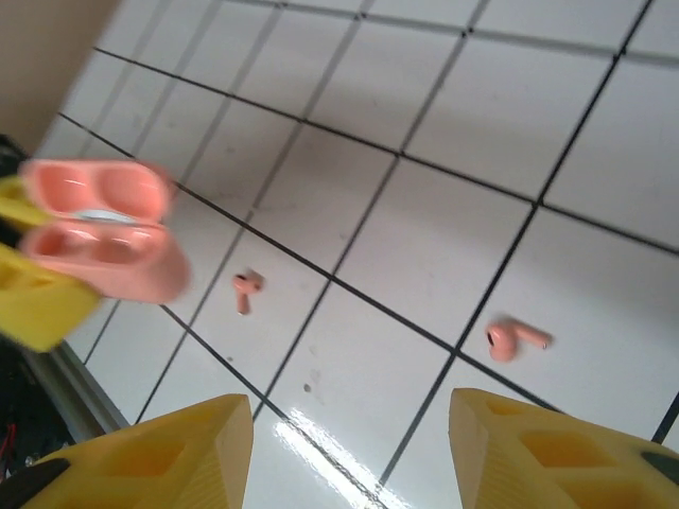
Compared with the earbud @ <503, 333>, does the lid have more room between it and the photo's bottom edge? yes
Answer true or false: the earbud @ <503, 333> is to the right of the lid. true
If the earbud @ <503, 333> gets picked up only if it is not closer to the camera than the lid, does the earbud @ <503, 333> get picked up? yes
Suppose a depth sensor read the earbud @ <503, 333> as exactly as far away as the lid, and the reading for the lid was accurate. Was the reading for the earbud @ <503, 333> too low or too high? too low
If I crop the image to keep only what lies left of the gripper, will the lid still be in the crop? yes
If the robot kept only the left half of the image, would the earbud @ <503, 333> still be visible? no
